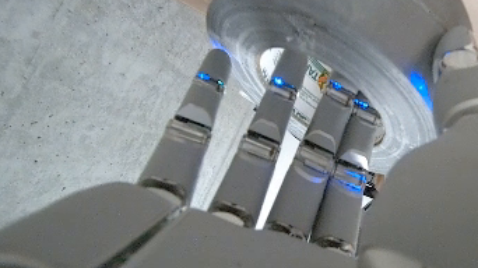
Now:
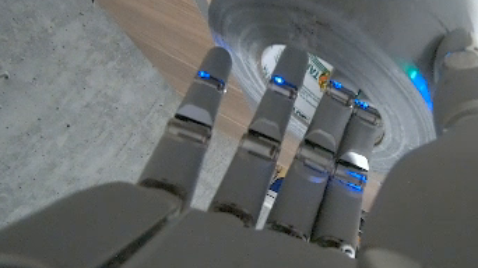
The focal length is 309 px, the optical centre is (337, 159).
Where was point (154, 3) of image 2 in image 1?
out of view
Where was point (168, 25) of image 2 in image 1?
out of view
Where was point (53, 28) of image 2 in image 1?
out of view
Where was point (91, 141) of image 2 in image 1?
out of view
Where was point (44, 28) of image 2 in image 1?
out of view
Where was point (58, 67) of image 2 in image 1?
out of view
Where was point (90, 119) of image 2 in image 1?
out of view
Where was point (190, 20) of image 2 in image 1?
out of view
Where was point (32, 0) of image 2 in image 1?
out of view
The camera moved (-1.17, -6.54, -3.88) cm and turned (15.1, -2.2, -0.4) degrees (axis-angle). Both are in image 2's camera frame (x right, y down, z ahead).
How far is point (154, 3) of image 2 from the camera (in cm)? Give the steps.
Same point in image 1: out of view, so can't triangulate
Depth ~ 34.5 cm
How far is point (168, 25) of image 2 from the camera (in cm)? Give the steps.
Same point in image 1: out of view, so can't triangulate
Depth ~ 37.9 cm
